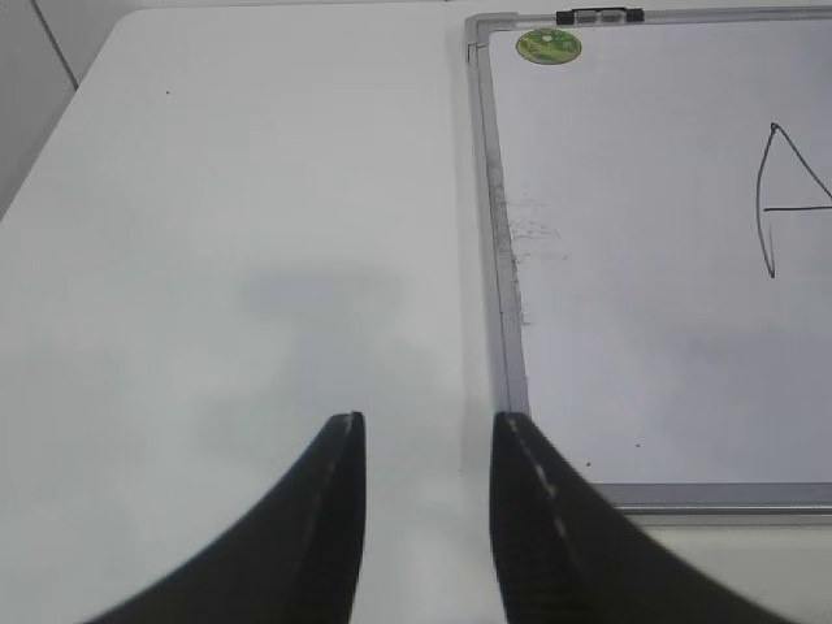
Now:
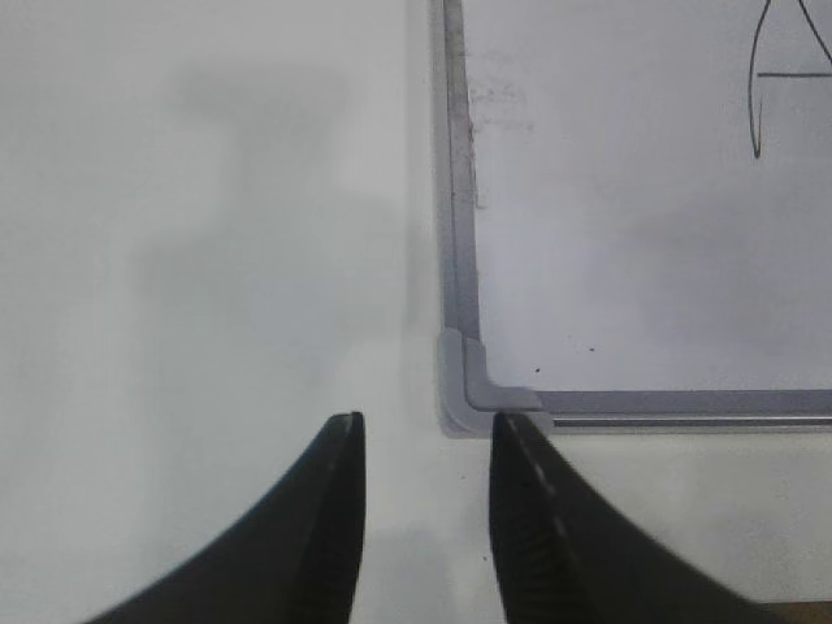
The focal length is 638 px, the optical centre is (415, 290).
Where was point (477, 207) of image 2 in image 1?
[523, 323]
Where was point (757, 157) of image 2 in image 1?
[773, 279]
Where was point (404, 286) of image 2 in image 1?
[461, 390]
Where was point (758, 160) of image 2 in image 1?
[774, 281]
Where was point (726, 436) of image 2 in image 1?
[775, 526]
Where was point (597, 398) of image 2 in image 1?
[646, 489]
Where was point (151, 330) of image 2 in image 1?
[242, 431]
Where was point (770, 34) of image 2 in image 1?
[771, 177]
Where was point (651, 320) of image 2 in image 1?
[691, 418]
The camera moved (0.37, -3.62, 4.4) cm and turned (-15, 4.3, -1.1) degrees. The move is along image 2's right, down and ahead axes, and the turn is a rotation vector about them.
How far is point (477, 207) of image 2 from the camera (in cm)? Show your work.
In image 1: (523, 323)
Lens distortion: small
Without the rotation = (523, 323) rotated by (15, -4.3, 1.1) degrees = (477, 156)
Disparity in y = 156 - 207 = -51 px
Pixels from centre = 156 - 290 = -134 px
Depth = (focal length × move down - pixels from centre × move ahead) / disparity = (638 × (-3.62) - (-134) × 4.4) / (-51) = (-2309.56 - (-589.6)) / (-51) = -1719.96 / (-51) = 33.7 cm
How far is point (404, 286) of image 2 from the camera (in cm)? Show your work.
In image 1: (461, 390)
Lens distortion: small
Without the rotation = (461, 390) rotated by (15, -4.3, 1.1) degrees = (412, 222)
Disparity in y = 222 - 286 = -64 px
Pixels from centre = 222 - 290 = -68 px
Depth = (focal length × move down - pixels from centre × move ahead) / disparity = (638 × (-3.62) - (-68) × 4.4) / (-64) = (-2309.56 - (-299.2)) / (-64) = -2010.36 / (-64) = 31.4 cm
